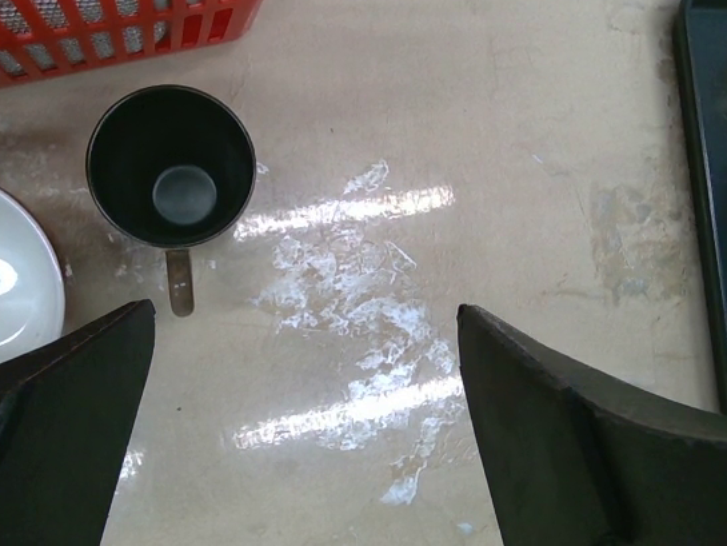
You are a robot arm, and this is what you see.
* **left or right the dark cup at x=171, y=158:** Left.
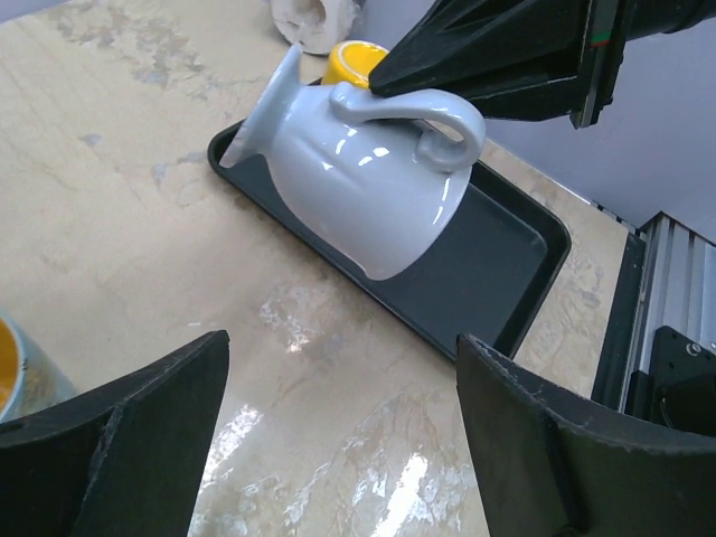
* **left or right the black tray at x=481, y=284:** Right.
